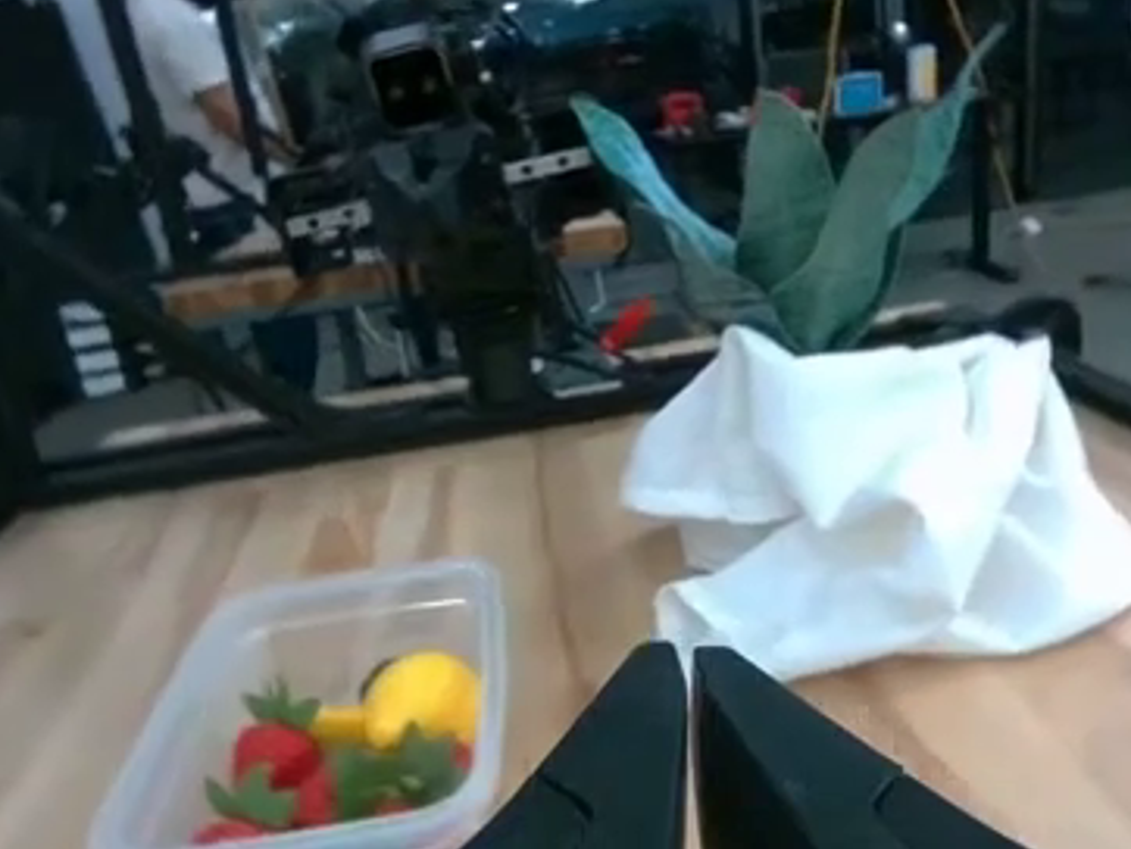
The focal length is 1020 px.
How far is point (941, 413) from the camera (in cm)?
42.1
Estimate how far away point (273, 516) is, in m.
0.65
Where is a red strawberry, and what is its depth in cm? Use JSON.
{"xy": [282, 750], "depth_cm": 35.7}
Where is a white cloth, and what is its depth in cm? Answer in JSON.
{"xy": [873, 485], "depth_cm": 39.7}
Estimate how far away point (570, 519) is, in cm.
57.9
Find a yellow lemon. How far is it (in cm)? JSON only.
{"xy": [420, 694], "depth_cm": 35.4}
